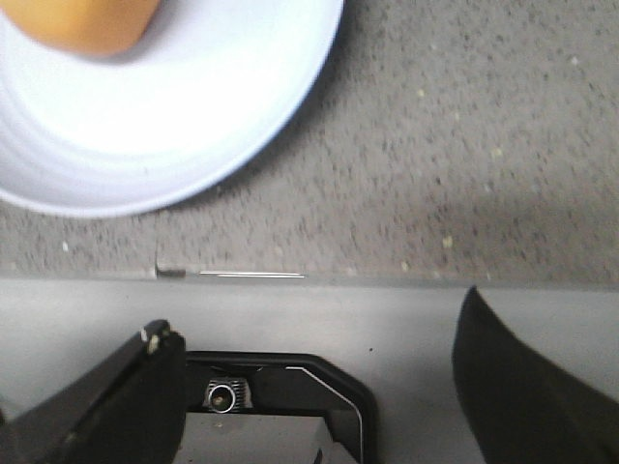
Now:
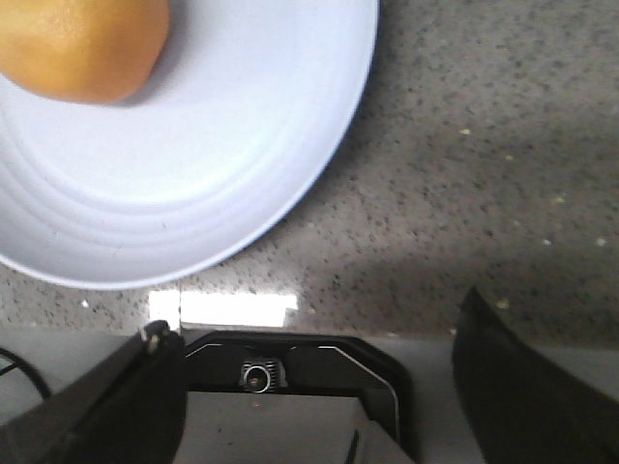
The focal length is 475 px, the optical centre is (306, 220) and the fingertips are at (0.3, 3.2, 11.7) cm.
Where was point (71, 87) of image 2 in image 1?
[70, 31]
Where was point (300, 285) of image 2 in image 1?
[269, 227]
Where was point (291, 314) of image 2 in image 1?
[260, 254]
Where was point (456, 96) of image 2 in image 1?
[413, 64]
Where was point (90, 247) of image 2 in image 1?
[74, 188]
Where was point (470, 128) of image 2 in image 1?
[425, 90]
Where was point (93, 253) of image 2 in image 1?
[77, 191]
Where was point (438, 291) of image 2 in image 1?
[392, 232]
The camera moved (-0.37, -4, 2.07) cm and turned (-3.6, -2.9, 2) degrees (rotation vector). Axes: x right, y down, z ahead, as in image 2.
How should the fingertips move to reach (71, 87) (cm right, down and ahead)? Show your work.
Same point in image 1: (70, 31)
Lens distortion: small
With the camera's turn undone = (70, 31) rotated by (3.6, 2.9, -2) degrees = (87, 9)
Parallax in y = 9 - 87 = -78 px
Pixels from centre = 9 - 220 = -211 px
Depth = (focal length * move down - pixels from centre * move ahead) / parallax = (475 * (-4) - (-211) * 2.07) / (-78) = (-1900 - (-436.77)) / (-78) = -1463.23 / (-78) = 18.8 cm
Right of the camera = (x - centre x) * depth / focal length = (71 - 306) * 18.8 / 475 = -9.3 cm
Down from the camera = (y - centre y) * depth / focal length = (87 - 220) * 18.8 / 475 = -5.3 cm
Offset = (right, down, depth) - fingertips = (-9.3, -5.3, 18.8) - (0.3, 3.2, 11.7) = (-9.6, -8.5, 7.1) cm
Between the fingers? no
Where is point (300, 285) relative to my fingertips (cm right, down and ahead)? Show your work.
Same point in image 1: (269, 227)
Lens distortion: small
With the camera's turn undone = (269, 227) rotated by (3.6, 2.9, -2) degrees = (293, 198)
Parallax in y = 198 - 285 = -87 px
Pixels from centre = 198 - 220 = -22 px
Depth = (focal length * move down - pixels from centre * move ahead) / parallax = (475 * (-4) - (-22) * 2.07) / (-87) = (-1900 - (-45.54)) / (-87) = -1854.46 / (-87) = 21.3 cm
Right of the camera = (x - centre x) * depth / focal length = (300 - 306) * 21.3 / 475 = -0.3 cm
Down from the camera = (y - centre y) * depth / focal length = (285 - 220) * 21.3 / 475 = 2.9 cm
Offset = (right, down, depth) - fingertips = (-0.3, 2.9, 21.3) - (0.3, 3.2, 11.7) = (-0.6, -0.3, 9.6) cm
Between the fingers? no
